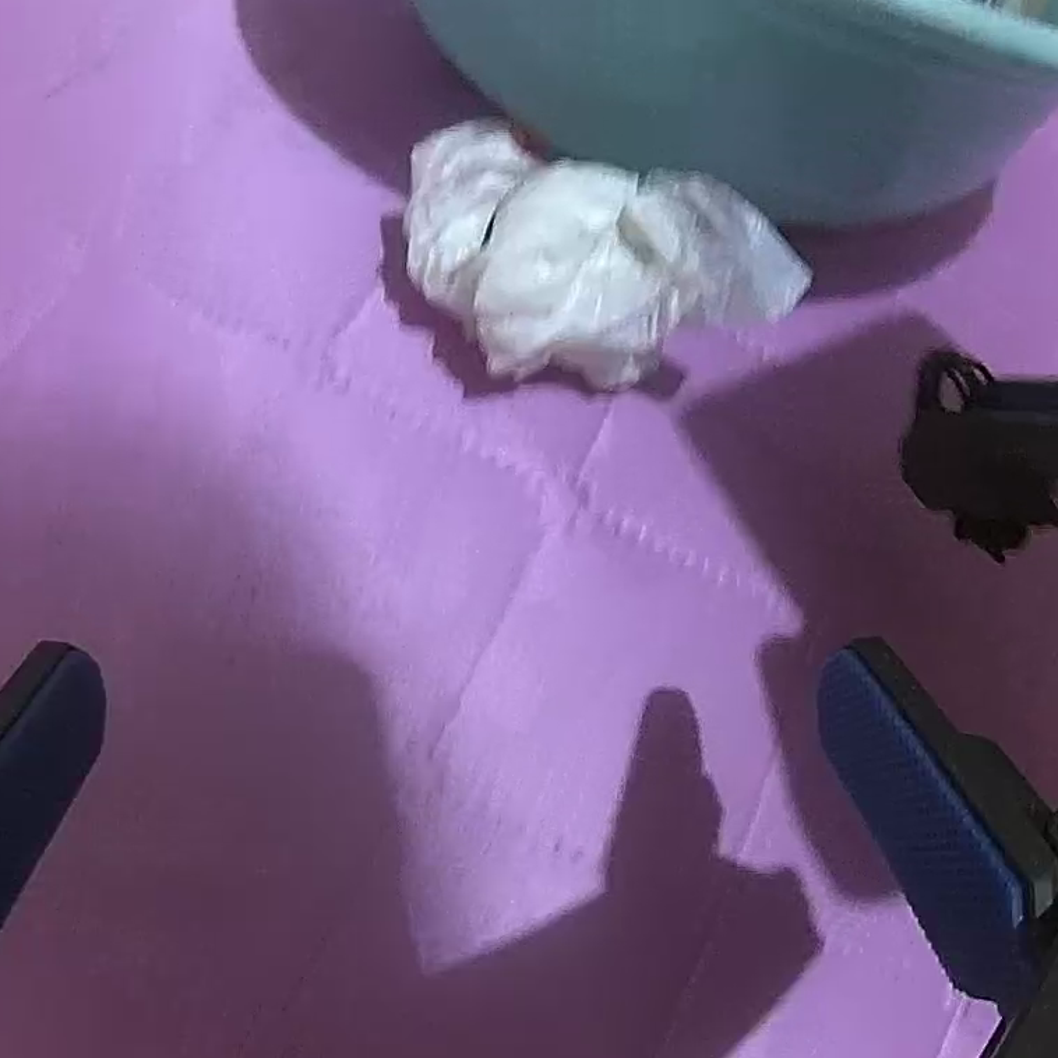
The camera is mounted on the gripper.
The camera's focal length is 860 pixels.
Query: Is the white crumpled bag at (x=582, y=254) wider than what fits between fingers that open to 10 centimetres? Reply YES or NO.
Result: NO.
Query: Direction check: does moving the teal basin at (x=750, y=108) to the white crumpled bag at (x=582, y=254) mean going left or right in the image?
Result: left
